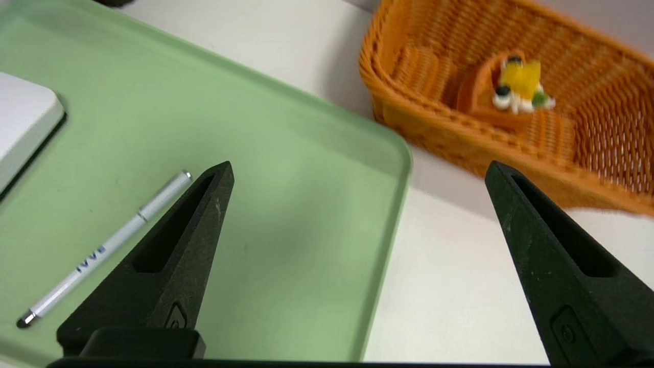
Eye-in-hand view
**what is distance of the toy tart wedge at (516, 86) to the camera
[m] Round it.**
approximately 0.30 meters

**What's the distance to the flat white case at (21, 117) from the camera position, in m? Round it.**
approximately 0.23 meters

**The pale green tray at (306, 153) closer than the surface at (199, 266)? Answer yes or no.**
no

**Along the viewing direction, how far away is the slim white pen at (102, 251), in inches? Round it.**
approximately 9 inches

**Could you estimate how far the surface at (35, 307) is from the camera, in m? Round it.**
approximately 0.20 meters

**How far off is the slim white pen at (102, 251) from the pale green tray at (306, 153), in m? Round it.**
approximately 0.17 meters

